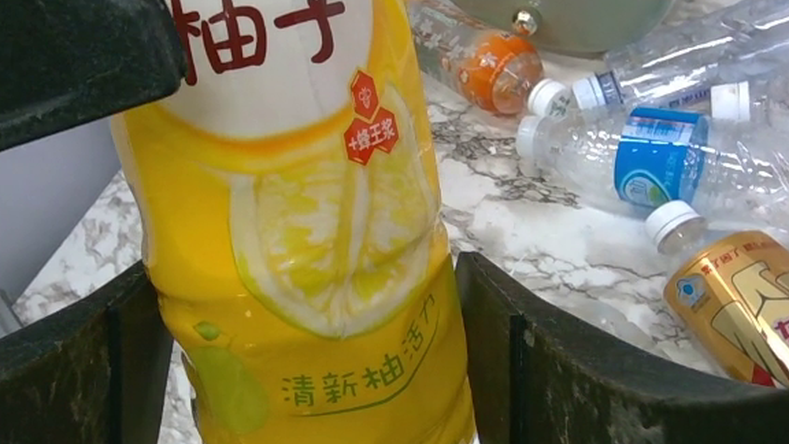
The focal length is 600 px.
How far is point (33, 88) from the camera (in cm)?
7.7
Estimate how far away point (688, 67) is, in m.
0.411
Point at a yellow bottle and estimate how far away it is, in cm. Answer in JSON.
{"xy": [282, 171], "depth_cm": 9.8}
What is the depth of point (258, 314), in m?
0.101
